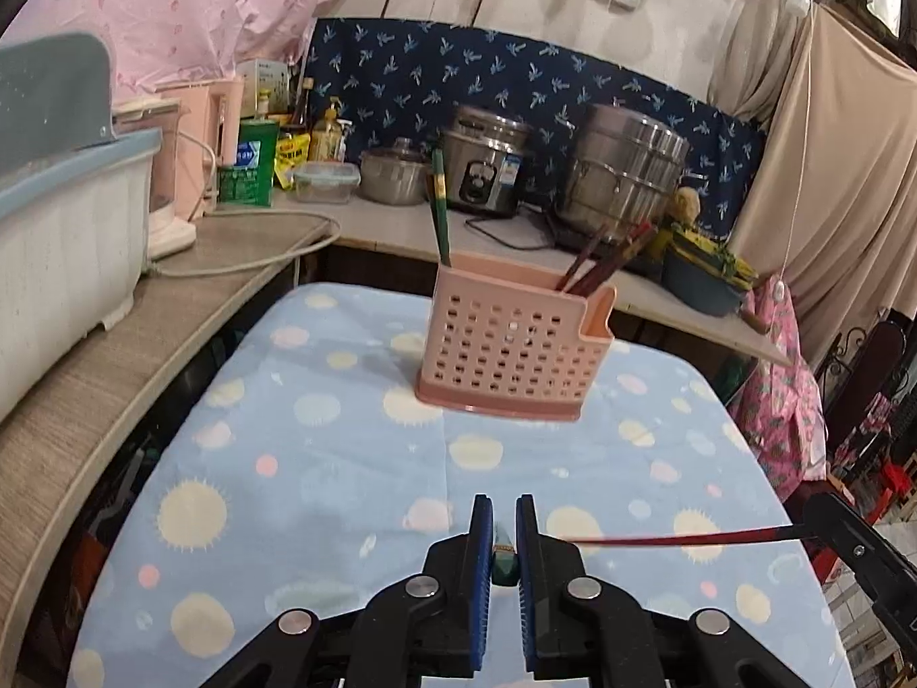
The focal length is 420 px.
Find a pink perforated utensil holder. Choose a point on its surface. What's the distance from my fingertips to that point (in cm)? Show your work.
Where the fingertips would meet: pixel (503, 505), depth ≈ 13.1 cm
Pink perforated utensil holder: pixel (511, 345), depth ≈ 39.5 cm
Forward = object depth − fingertip depth = 39.5 − 13.1 = 26.4 cm
Right of the fingertips ≈ 0.8 cm
Down from the fingertips ≈ -8.4 cm
Total distance = √(forward² + right² + down²) = √(26.4² + 0.8² + (-8.4)²) = 27.7 cm
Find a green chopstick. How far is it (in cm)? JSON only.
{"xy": [440, 208], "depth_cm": 31.8}
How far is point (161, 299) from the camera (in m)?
0.333
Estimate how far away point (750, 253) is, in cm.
112.0
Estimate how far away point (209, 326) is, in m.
0.333
